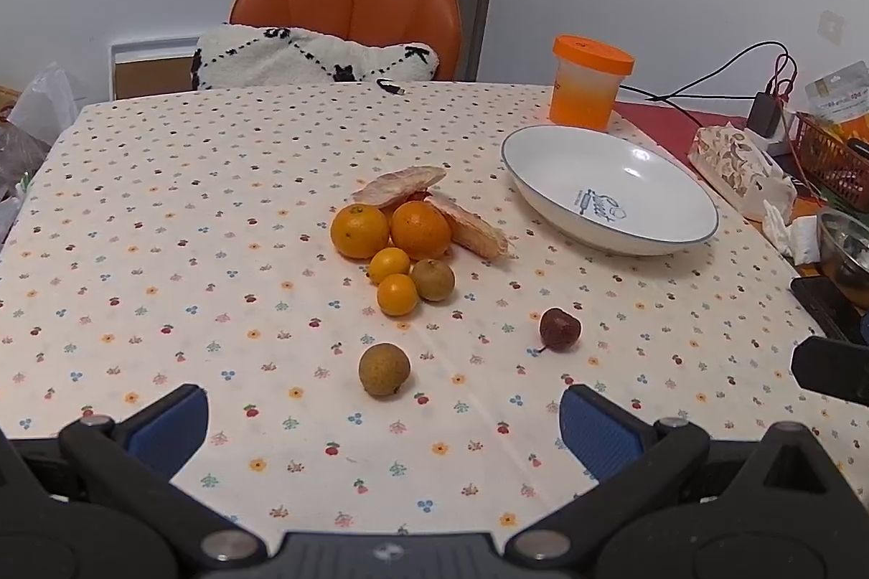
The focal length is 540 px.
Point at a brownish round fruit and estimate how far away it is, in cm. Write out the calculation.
Position in the image: (385, 367)
Edge pixels: (380, 343), (388, 395)
Size in the image = √((388 - 380)² + (395 - 343)²) = 53 px
Actual size ≈ 2.6 cm
Depth = focal length · actual size / size in the image = 540 · 2.6 / 53 = 26.5 cm
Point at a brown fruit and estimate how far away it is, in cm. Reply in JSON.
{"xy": [561, 328], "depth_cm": 30.1}
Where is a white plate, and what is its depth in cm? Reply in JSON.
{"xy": [605, 189], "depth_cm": 47.8}
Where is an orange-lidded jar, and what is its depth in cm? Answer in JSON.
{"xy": [593, 69], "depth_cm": 55.5}
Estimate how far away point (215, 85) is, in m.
0.918
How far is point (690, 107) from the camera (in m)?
1.067
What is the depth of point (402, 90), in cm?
64.3
